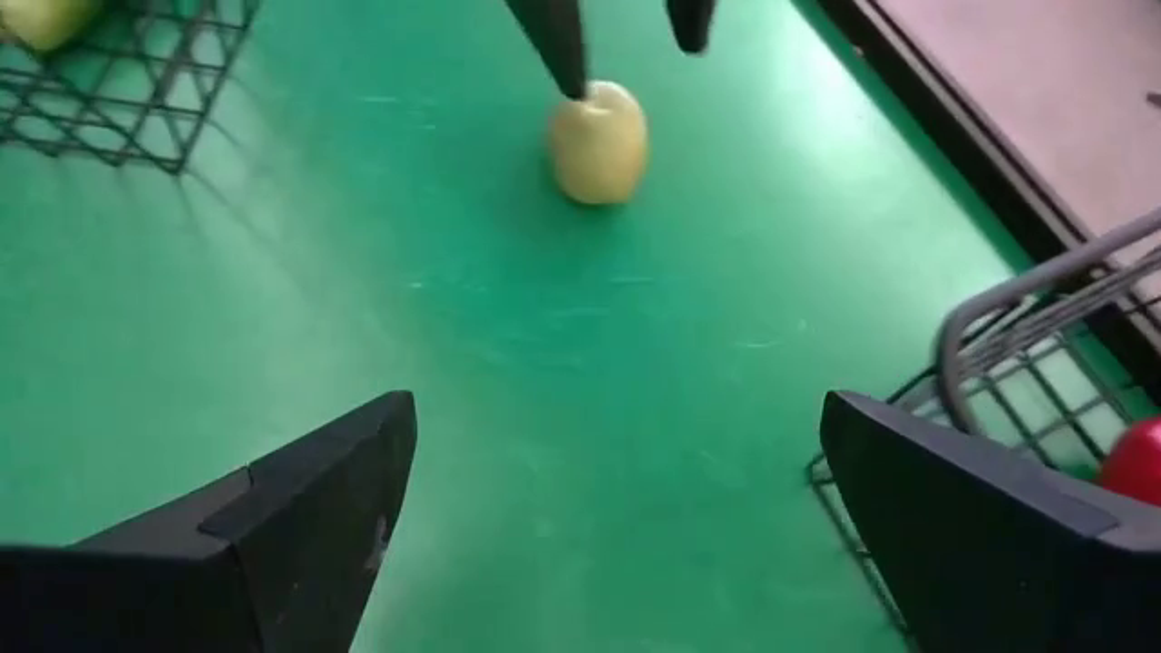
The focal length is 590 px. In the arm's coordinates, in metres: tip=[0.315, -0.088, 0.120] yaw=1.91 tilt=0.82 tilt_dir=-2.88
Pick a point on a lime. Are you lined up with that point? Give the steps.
Lime: at (599, 140)
Spot straight below the gripper: (580, 525)
Offset right in the picture ≈ 0.003 m
Offset up in the picture ≈ 0.145 m
Picture right, in the arm's axes = (cos(yaw), sin(yaw)) = (cos(1.91), sin(1.91)) = (-0.333, 0.943)
Picture up, in the arm's axes = (-sin(yaw), cos(yaw)) = (-0.943, -0.333)
Move = offset right · picture right + offset up · picture up = 0.003 · (-0.333, 0.943) + 0.145 · (-0.943, -0.333) = (-0.138, -0.045) m
Target = tip + move = (0.315, -0.088) + (-0.138, -0.045) = (0.177, -0.133) m
Length of the move = √((-0.138)² + (-0.045)²) = 0.145 m
Lined up (within 0.02 m)? 0.145 ≥ 0.02, so no
